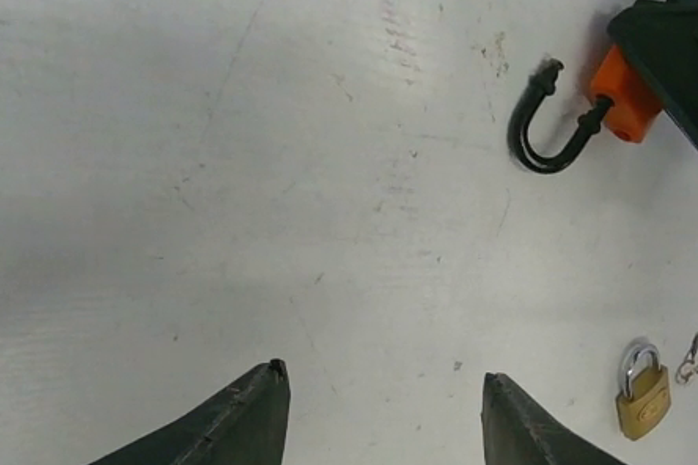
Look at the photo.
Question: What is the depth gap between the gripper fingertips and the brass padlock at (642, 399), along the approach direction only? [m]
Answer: around 0.122 metres

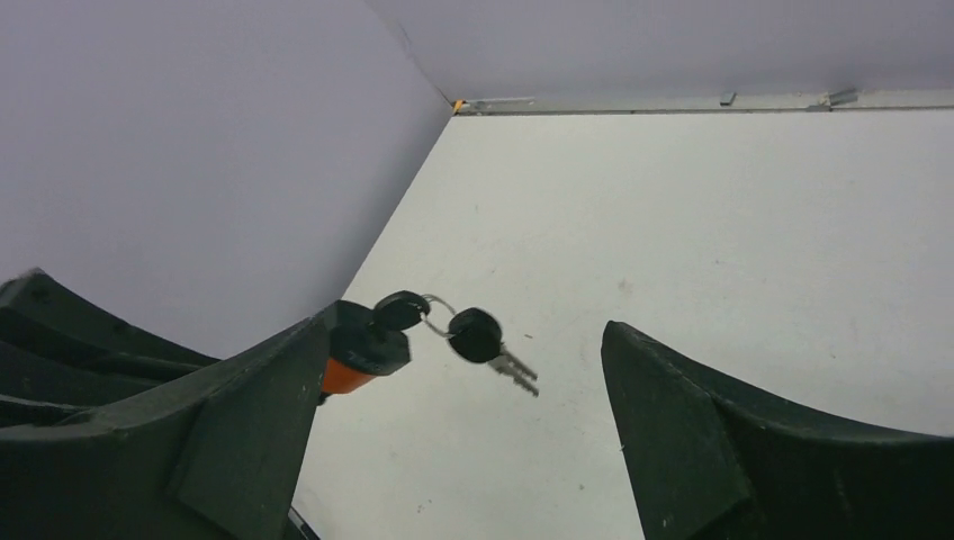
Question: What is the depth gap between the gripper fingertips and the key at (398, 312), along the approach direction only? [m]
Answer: around 0.038 metres

